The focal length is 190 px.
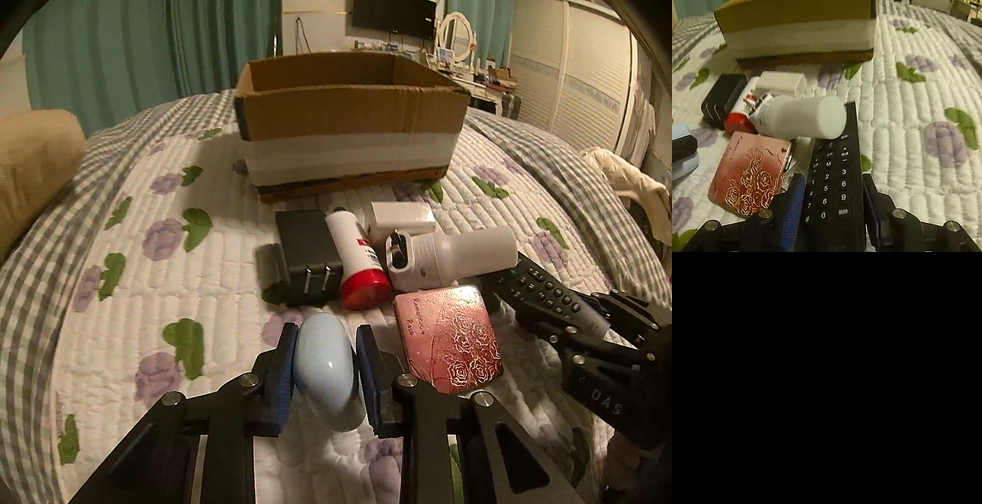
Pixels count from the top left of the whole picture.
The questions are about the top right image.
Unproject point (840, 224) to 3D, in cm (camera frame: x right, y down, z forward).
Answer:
(0.6, 4.9, 8.3)

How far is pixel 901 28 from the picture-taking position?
0.299m

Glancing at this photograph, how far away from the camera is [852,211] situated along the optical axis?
0.087 m

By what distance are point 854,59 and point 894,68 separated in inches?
2.20

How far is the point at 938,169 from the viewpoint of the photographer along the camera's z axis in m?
0.130

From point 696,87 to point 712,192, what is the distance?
0.645ft

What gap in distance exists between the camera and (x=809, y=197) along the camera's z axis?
0.353ft

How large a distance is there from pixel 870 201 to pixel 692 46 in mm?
470

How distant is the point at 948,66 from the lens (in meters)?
0.207

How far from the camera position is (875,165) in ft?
0.486

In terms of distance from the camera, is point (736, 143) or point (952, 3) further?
point (952, 3)

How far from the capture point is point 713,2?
3.125ft

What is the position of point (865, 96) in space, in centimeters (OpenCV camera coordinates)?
(4.3, -3.3, 20.1)

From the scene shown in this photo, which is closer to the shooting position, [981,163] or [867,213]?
[867,213]

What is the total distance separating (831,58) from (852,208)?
203mm

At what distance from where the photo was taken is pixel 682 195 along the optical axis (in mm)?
127

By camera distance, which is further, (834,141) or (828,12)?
(828,12)
